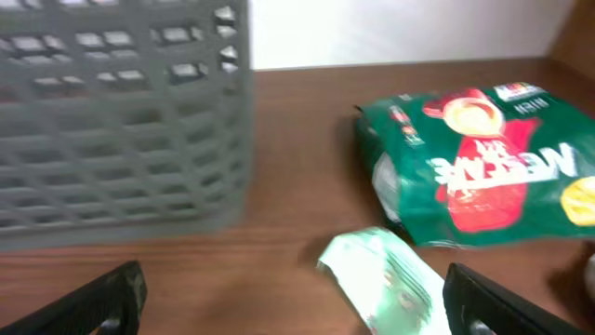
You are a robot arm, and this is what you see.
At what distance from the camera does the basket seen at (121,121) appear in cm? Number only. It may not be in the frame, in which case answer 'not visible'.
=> 19.3
